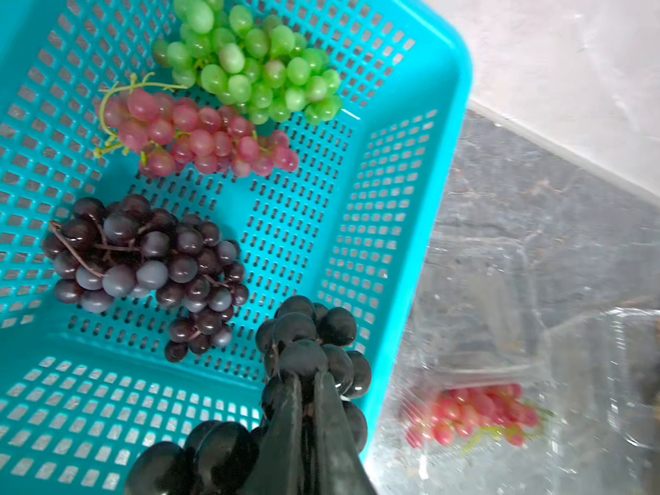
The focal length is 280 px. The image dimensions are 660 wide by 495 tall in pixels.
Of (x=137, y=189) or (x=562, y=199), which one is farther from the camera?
(x=562, y=199)

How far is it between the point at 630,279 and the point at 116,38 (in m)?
0.708

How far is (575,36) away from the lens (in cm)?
28.0

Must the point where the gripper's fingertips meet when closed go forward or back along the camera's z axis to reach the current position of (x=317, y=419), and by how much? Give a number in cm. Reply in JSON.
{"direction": "back", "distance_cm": 2.3}

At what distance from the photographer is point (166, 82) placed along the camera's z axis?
0.724 feet

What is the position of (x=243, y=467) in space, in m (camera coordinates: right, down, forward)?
(-0.025, 0.058, 0.078)

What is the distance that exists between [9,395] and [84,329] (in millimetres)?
58

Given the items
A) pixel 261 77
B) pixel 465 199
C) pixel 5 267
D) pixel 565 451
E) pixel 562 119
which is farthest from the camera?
pixel 565 451

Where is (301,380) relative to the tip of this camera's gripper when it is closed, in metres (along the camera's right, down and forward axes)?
(-0.002, -0.007, -0.006)

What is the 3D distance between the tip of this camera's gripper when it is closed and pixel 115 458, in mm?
149

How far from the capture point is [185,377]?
0.230 meters

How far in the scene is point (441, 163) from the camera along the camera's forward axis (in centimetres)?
20.9

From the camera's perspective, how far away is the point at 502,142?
378mm

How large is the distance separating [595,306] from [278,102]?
1.715ft

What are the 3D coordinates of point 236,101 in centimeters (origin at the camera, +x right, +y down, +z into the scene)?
(-7.7, -11.2, 21.6)

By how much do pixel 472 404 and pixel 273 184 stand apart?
288 mm

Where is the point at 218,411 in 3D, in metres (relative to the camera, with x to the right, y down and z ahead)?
(-0.090, 0.122, 0.219)

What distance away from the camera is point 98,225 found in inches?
7.03

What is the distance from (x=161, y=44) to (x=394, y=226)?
22.8 centimetres

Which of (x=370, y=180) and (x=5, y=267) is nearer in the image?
(x=5, y=267)

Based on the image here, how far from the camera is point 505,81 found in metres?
0.349

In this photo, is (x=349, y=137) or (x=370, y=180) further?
(x=349, y=137)

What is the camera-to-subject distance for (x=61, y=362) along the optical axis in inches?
7.44

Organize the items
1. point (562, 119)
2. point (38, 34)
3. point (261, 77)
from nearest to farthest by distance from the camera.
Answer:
point (38, 34)
point (261, 77)
point (562, 119)

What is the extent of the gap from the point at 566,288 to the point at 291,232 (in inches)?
15.95

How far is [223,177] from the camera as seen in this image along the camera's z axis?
0.250 metres

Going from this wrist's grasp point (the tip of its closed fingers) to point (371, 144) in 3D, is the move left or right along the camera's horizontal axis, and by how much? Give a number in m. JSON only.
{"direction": "right", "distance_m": 0.048}
